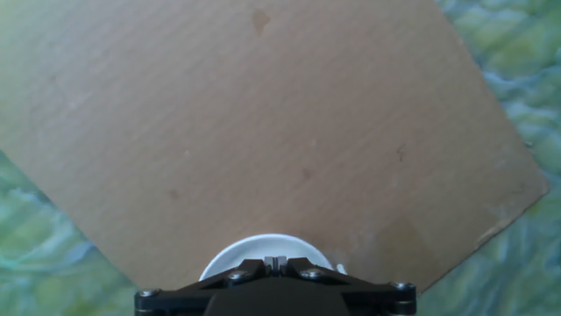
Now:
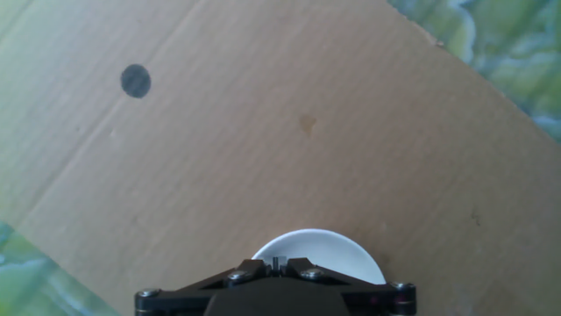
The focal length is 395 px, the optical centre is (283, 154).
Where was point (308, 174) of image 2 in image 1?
[252, 73]
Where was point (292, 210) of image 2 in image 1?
[227, 105]
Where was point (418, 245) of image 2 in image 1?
[341, 167]
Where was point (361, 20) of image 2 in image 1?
out of view
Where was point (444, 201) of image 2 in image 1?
[376, 132]
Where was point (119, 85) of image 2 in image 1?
out of view
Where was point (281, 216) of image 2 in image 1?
[215, 109]
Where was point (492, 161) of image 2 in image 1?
[431, 105]
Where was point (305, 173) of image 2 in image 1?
[249, 71]
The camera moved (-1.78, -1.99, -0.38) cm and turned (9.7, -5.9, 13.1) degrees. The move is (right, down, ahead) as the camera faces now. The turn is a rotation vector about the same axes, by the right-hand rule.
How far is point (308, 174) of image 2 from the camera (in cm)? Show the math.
Match in image 1: (252, 73)
Lens distortion: small
With the camera's turn undone = (252, 73) rotated by (-9.7, 5.9, -13.1) degrees = (283, 145)
Shift in y = 145 − 174 = -29 px
Pixels from centre = 145 − 154 = -9 px
Depth = (focal length × move down − pixels from centre × move ahead) ÷ shift = (395 × (-1.99) − (-9) × (-0.38)) ÷ (-29) = (-786.05 − 3.42) ÷ (-29) = -789.47 ÷ (-29) = 27.2 cm
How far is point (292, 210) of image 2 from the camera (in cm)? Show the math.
Match in image 1: (227, 105)
Lens distortion: small
With the camera's turn undone = (227, 105) rotated by (-9.7, 5.9, -13.1) degrees = (266, 181)
Shift in y = 181 − 210 = -29 px
Pixels from centre = 181 − 154 = 27 px
Depth = (focal length × move down − pixels from centre × move ahead) ÷ shift = (395 × (-1.99) − 27 × (-0.38)) ÷ (-29) = (-786.05 − (-10.26)) ÷ (-29) = -775.79 ÷ (-29) = 26.8 cm
